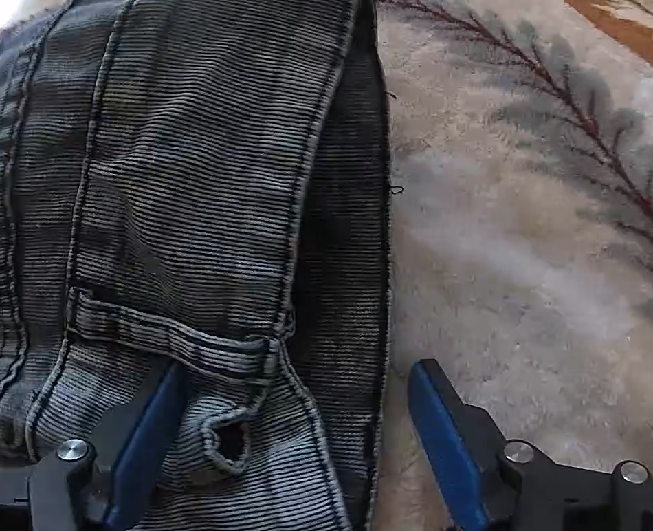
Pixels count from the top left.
**Question:** How far is it from the point at (283,102) over to the point at (417,417)?
(1) 9 centimeters
(2) 15 centimeters
(3) 27 centimeters
**Answer:** (1) 9 centimeters

**Question:** Is it more than 6 centimeters from the camera to the leaf-print blanket at (575,227)?
(1) Yes
(2) No
**Answer:** (1) Yes

**Question:** The point at (346,469) and the point at (394,218): which of them is farther from the lens?
(1) the point at (394,218)
(2) the point at (346,469)
**Answer:** (1) the point at (394,218)

